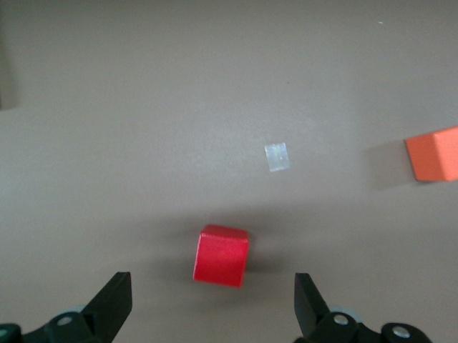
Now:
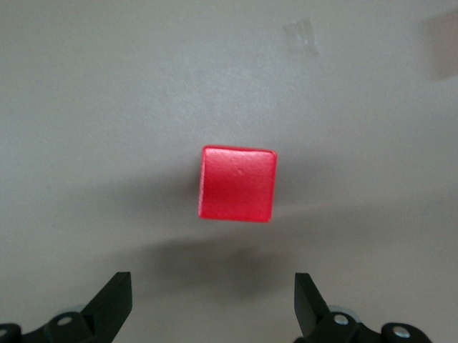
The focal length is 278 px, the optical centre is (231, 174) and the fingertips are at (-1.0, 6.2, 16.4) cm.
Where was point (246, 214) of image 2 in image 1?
[225, 281]
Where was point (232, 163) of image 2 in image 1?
[218, 246]
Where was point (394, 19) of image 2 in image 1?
[345, 148]
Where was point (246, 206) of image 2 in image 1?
[225, 276]
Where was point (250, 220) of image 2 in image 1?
[228, 284]
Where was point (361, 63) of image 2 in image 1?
[319, 175]
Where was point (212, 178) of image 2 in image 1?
[203, 254]
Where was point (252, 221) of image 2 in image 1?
[229, 285]
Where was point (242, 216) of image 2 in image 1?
[222, 281]
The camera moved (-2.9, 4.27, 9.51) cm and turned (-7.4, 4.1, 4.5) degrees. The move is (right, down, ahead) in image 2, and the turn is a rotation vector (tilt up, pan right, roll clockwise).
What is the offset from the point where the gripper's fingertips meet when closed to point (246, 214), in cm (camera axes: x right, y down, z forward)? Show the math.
Match in image 1: (225, 281)
Lens distortion: small
Corrected for the turn = (225, 281) rotated by (7.4, -4.1, -4.5) degrees = (212, 243)
Shift in x = 212 − 246 = -34 px
Pixels from centre = 212 − 231 = -19 px
Depth = (focal length × move right − pixels from centre × move ahead) / shift = (278 × (-2.9) − (-19) × 9.51) / (-34) = (-806.2 − (-180.69)) / (-34) = -625.51 / (-34) = 18.4 cm
Right of the camera = (x − centre x) × depth / focal length = (246 − 231) × 18.4 / 278 = 1.0 cm
Down from the camera = (y − centre y) × depth / focal length = (214 − 174) × 18.4 / 278 = 2.6 cm
From the fingertips = (right, down, depth) − fingertips = (1.0, 2.6, 18.4) − (-1.0, 6.2, 16.4) = (2.0, -3.6, 2.0) cm
Between the fingers? no
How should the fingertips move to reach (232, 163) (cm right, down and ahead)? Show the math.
Match in image 1: (218, 246)
Lens distortion: small
Corrected for the turn = (218, 246) rotated by (7.4, -4.1, -4.5) degrees = (203, 211)
Shift in y = 211 − 163 = 48 px
Pixels from centre = 211 − 174 = 37 px
Depth = (focal length × move down − pixels from centre × move ahead) / shift = (278 × 4.27 − 37 × 9.51) / 48 = (1187.06 − 351.87) / 48 = 835.19 / 48 = 17.4 cm
Right of the camera = (x − centre x) × depth / focal length = (232 − 231) × 17.4 / 278 = 0.1 cm
Down from the camera = (y − centre y) × depth / focal length = (163 − 174) × 17.4 / 278 = -0.7 cm
From the fingertips = (right, down, depth) − fingertips = (0.1, -0.7, 17.4) − (-1.0, 6.2, 16.4) = (1.1, -6.9, 1.0) cm
Between the fingers? no
